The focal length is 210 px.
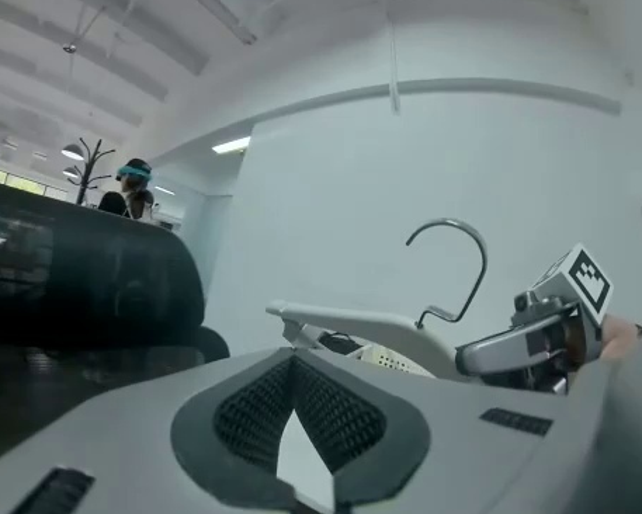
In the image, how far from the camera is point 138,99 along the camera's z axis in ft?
8.447

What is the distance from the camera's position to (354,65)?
1028 millimetres

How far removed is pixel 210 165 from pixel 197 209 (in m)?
1.361

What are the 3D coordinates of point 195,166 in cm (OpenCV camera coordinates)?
(-238.2, -174.0, 344.2)

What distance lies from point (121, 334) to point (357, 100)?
1.404m

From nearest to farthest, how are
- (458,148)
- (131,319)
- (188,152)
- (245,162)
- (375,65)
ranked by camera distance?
(131,319)
(458,148)
(375,65)
(245,162)
(188,152)

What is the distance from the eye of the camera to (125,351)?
0.204 meters

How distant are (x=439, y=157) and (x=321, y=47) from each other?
1293 millimetres

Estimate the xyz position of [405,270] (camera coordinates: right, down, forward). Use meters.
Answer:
(0.340, 0.056, 0.845)

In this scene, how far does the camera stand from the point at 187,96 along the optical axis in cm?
218.7

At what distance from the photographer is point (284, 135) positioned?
124.5 cm

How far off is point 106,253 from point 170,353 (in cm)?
17.5

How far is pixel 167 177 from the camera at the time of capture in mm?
3596

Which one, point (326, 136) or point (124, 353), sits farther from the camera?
point (326, 136)

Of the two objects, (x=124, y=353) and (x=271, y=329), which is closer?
(x=124, y=353)

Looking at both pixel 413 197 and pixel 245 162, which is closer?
pixel 413 197

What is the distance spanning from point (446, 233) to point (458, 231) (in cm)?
5.2

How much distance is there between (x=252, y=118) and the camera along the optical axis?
1.389 metres

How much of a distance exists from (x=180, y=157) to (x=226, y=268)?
205.7 centimetres

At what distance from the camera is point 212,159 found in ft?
10.510

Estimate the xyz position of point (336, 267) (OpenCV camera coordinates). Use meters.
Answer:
(0.071, 0.048, 0.970)

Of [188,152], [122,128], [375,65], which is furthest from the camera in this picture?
[122,128]

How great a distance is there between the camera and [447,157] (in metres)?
0.821
